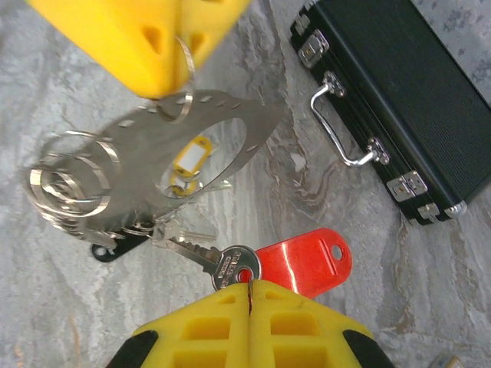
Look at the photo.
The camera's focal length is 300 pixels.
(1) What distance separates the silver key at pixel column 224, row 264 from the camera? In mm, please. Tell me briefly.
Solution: It's roughly 101 millimeters from the lens.
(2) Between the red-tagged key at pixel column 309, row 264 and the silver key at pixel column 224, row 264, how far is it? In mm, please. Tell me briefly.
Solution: It comes to 31 millimeters.
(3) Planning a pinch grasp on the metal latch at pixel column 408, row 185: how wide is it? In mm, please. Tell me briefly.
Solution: I'd estimate 27 millimeters.
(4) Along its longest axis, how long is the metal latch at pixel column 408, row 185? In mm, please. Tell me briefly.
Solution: 38 millimeters end to end.
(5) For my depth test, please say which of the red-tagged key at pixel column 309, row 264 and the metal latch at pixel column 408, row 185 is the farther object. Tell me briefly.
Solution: The metal latch, I'd say.
